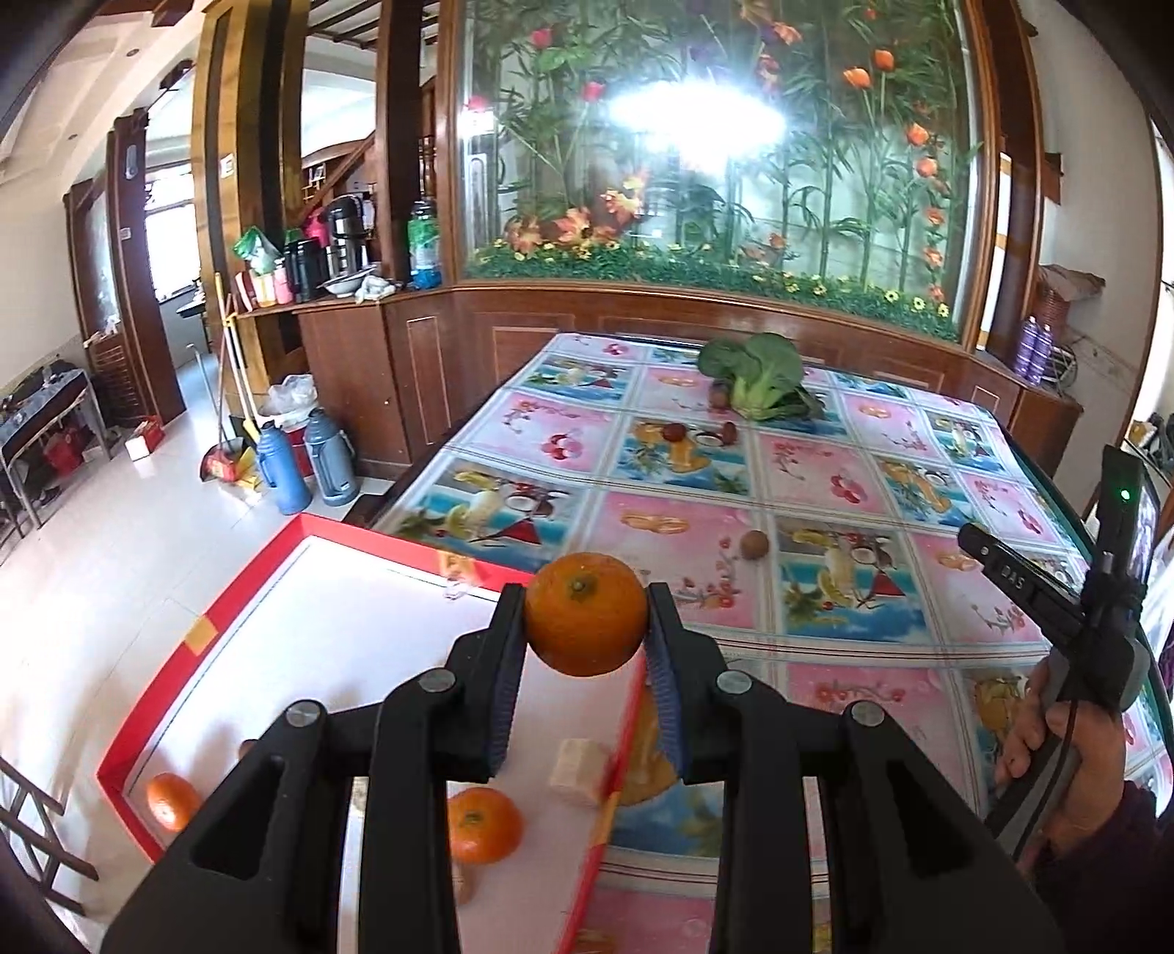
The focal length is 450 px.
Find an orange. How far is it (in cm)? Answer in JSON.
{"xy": [585, 601], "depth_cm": 10.4}
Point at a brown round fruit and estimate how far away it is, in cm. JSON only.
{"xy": [756, 544], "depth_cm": 31.2}
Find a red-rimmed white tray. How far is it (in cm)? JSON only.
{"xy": [336, 614], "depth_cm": 25.1}
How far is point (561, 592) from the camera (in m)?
0.11
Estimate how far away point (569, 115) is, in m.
1.04
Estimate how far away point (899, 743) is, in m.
0.05
